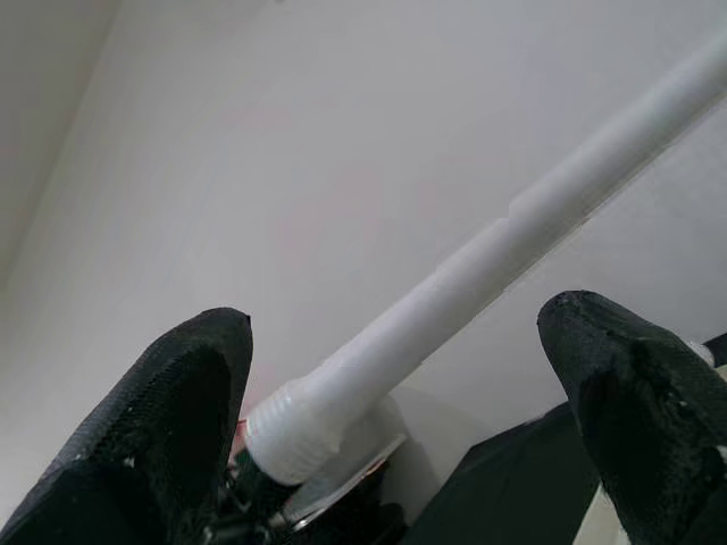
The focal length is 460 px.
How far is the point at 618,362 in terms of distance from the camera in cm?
7.1

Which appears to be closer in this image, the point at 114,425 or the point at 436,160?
the point at 114,425

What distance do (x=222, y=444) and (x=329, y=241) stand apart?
32.01 inches

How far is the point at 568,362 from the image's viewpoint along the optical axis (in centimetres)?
8.7

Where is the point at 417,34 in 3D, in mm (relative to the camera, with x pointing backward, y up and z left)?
(-812, 410, -96)

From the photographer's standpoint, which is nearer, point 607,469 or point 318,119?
point 607,469

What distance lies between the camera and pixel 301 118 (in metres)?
0.893

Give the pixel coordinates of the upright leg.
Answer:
(454, 296)

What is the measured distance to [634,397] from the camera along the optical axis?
0.068m

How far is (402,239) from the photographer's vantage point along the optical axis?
0.828 metres

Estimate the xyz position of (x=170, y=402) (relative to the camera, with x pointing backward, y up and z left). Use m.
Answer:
(-0.066, -0.019, 0.027)

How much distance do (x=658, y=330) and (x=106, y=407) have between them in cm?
8.6

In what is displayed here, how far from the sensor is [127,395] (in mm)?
64

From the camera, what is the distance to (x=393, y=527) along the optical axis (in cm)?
86.0

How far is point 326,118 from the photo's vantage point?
0.872 metres

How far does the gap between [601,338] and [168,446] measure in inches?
2.70
